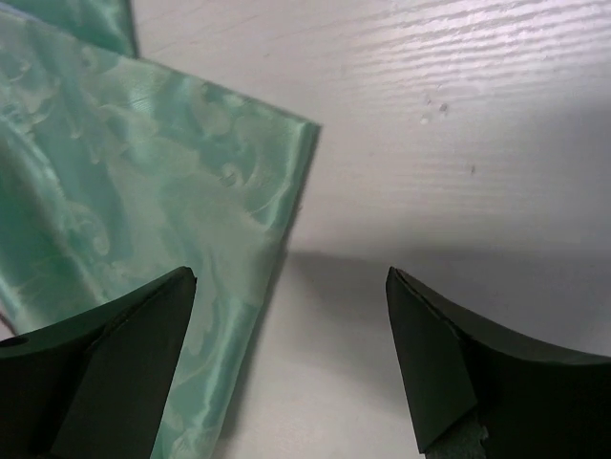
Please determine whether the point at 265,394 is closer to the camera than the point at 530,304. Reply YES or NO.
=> NO
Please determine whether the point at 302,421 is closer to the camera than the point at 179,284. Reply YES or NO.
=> NO
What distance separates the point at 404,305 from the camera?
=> 12.5 cm
